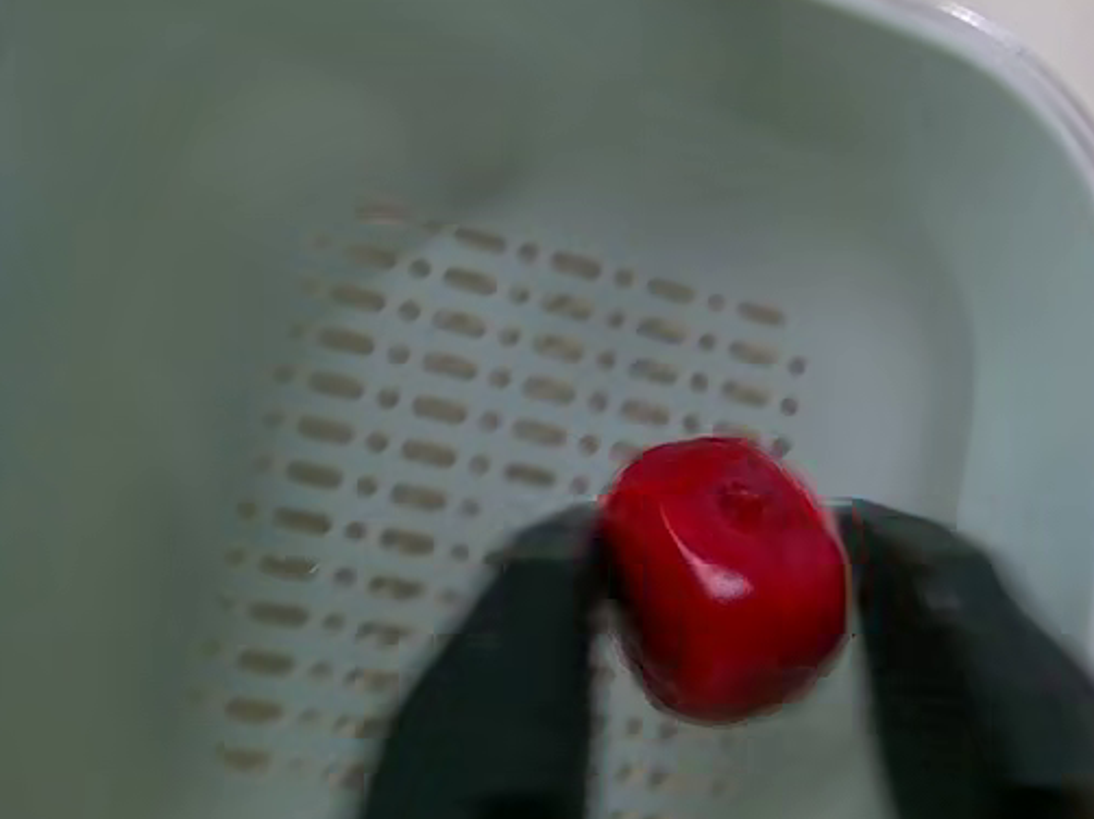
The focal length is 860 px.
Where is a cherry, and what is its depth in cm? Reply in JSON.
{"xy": [726, 576], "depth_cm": 8.2}
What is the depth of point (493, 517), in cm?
15.2
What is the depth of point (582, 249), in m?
0.153
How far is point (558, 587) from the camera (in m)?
0.076
